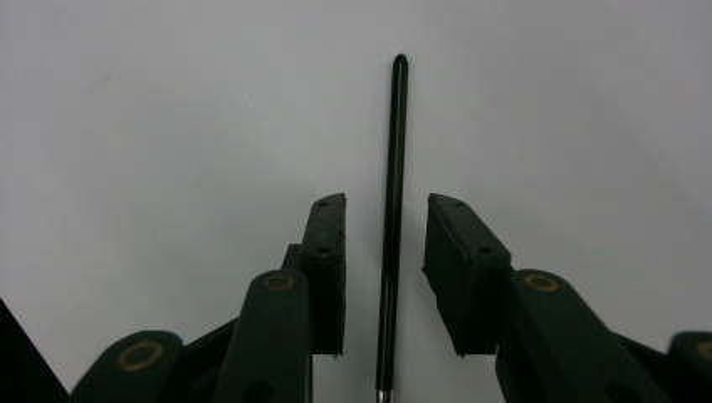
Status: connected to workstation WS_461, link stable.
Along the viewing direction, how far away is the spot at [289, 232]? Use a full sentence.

The spot at [289, 232] lies at roughly 129 millimeters from the camera.

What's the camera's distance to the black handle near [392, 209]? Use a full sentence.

Looking through the camera, the black handle near [392, 209] is about 129 millimeters away.

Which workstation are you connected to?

I am connected to workstation WS_461.

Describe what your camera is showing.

A thin, glossy black rod with a bit of silver metal at its lower end lies on a plain pale surface between two dark gripper fingers.

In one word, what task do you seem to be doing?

Grasping

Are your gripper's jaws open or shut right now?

My gripper's jaws are open.

